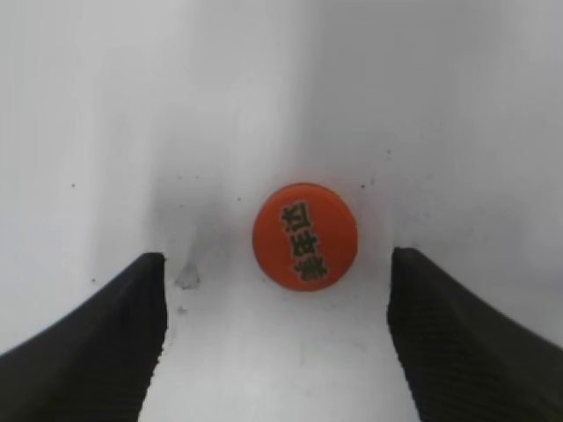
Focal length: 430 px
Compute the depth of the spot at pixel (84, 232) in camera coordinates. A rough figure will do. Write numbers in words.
Five inches
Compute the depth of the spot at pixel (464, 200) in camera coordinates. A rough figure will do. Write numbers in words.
Five inches
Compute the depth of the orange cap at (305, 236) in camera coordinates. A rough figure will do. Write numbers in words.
Four inches
